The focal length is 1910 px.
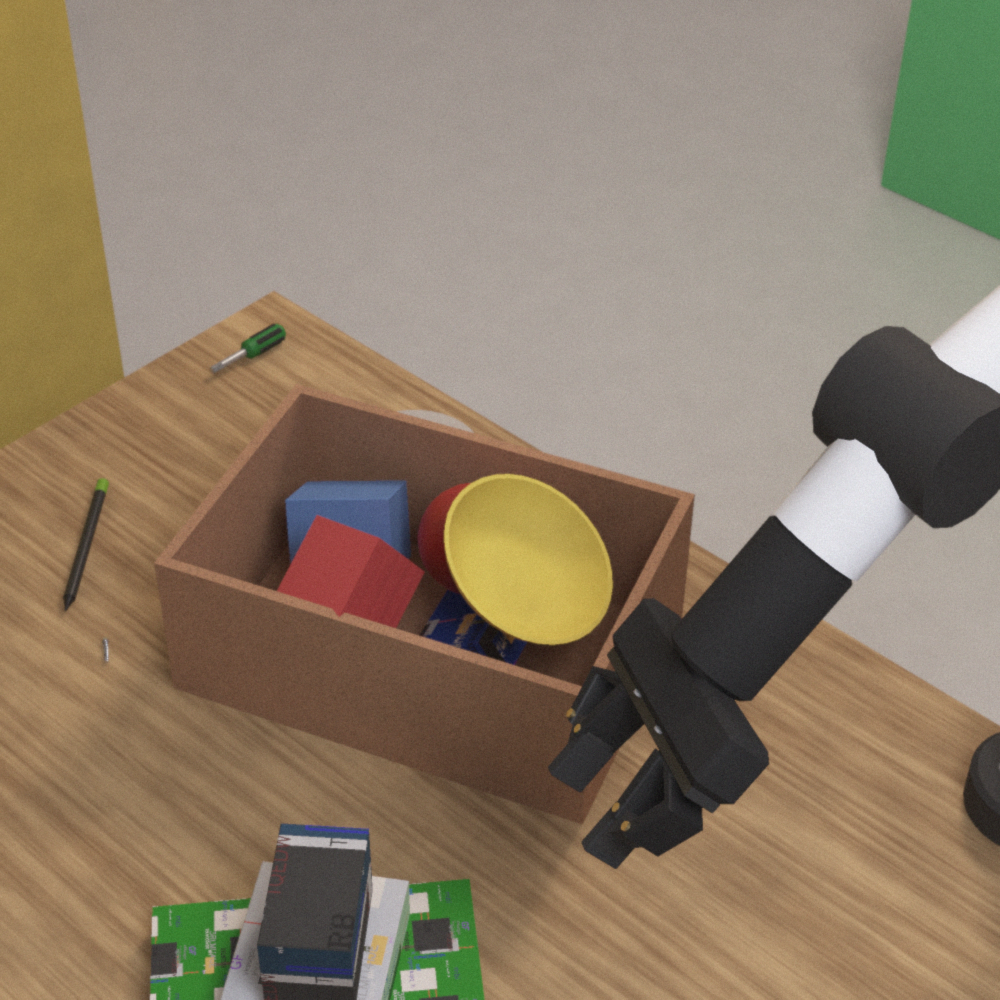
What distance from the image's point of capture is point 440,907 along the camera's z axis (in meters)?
1.155

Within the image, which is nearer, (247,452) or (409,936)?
(409,936)

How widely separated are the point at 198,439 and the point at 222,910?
468 mm

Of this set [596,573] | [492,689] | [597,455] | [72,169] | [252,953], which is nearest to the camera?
[252,953]

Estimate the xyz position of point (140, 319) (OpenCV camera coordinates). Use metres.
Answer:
(-0.507, -0.255, 2.700)

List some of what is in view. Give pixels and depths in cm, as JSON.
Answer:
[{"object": "cube", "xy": [351, 573], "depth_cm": 120.8}, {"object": "bowl", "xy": [527, 559], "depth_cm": 126.5}]

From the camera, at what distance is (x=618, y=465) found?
2.477 meters

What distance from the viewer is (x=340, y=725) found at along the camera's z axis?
49.78 inches

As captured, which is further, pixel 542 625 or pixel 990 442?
pixel 542 625

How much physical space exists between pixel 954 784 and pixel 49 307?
1.003 metres

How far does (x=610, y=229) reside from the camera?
2.875 m

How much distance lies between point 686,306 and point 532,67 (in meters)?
0.705

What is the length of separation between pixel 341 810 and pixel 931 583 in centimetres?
125.6

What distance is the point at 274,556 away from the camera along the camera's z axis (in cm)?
139.7

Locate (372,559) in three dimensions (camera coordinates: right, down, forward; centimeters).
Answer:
(-8.1, 3.8, 120.8)

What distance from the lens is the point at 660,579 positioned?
4.111ft

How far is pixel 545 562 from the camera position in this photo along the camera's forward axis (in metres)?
1.271

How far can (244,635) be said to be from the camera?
4.080 ft
